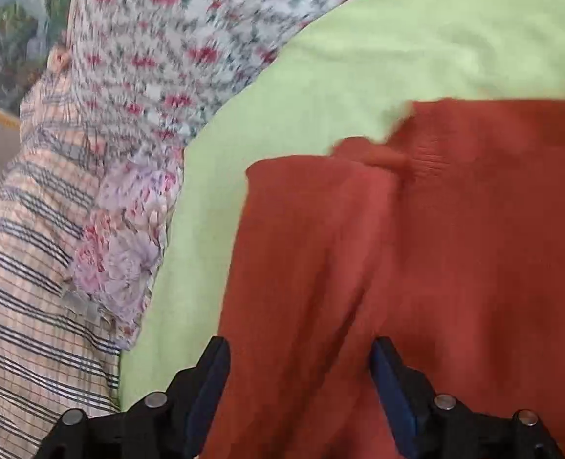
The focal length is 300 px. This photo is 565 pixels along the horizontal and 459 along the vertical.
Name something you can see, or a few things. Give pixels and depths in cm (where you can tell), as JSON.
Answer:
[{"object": "pale floral pillow", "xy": [125, 246], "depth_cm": 57.4}, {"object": "plaid cloth", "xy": [22, 285]}, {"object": "floral bedcover", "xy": [183, 26], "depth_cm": 30.1}, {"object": "green sheet", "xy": [472, 31]}, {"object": "garment", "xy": [496, 285], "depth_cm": 10.0}]

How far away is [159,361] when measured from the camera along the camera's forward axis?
1.366 ft

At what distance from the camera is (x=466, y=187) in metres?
0.12

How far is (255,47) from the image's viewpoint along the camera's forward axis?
33.6 cm

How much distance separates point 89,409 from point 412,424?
652 millimetres

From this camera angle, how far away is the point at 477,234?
11.3cm

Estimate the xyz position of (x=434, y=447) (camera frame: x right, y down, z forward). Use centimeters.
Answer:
(4.0, 5.6, 5.6)

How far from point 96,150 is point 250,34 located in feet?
1.60

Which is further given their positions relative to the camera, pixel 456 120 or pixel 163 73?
pixel 163 73

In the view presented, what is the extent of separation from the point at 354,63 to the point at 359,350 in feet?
0.75

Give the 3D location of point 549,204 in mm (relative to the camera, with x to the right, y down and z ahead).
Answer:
(114, -15, 92)

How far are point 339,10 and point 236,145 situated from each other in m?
0.21

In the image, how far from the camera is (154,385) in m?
0.40

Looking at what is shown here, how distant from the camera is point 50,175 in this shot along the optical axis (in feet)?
1.74

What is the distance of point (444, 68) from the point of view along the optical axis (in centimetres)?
15.9

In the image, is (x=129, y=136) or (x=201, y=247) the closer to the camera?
(x=201, y=247)

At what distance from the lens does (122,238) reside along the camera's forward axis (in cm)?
57.4

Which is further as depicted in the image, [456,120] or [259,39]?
[259,39]
